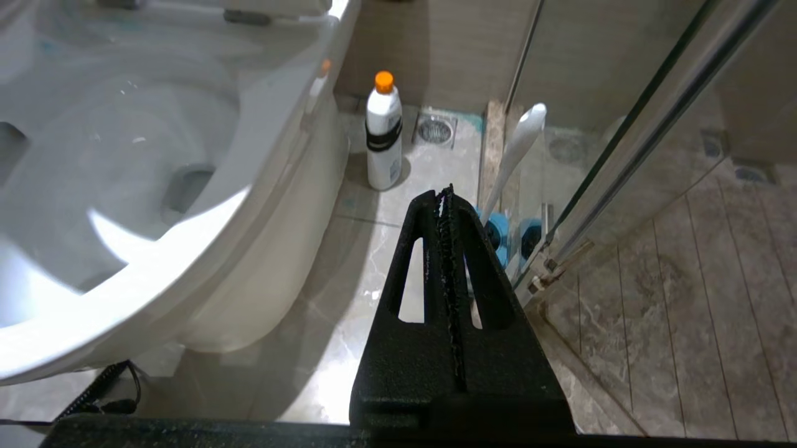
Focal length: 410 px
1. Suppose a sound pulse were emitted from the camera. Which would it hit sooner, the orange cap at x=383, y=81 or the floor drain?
the orange cap
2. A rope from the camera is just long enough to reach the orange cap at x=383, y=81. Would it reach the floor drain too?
no
